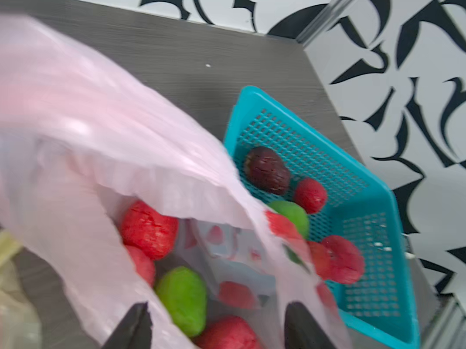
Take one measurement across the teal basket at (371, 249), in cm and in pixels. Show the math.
Physical span ≈ 40.5 cm
Opposite edges: (245, 87), (418, 326)
Apparent span = √((418 − 245)² + (326 − 87)²) = 295 px
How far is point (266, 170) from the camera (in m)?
0.469
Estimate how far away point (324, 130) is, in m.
0.730
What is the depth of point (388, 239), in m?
0.498
